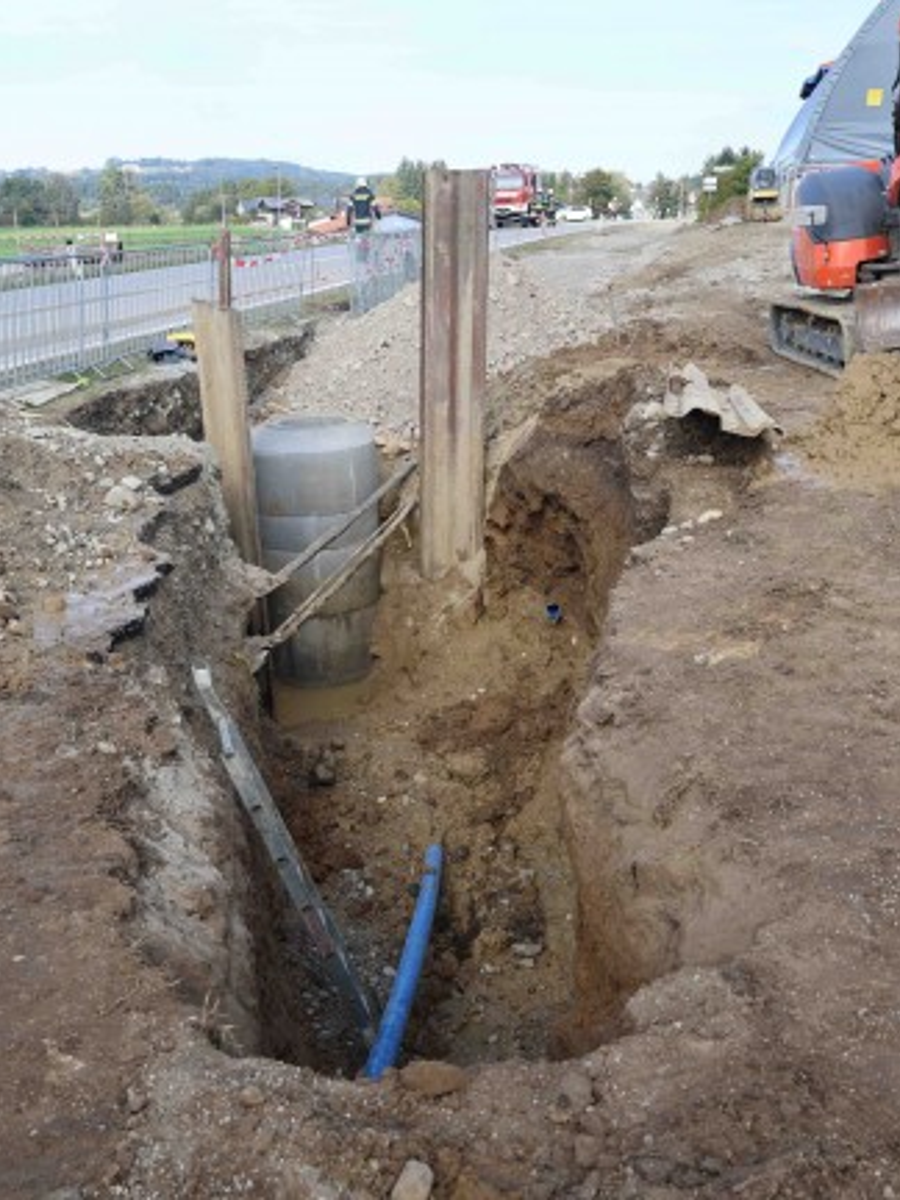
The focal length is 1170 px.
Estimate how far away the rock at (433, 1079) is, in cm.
339.5
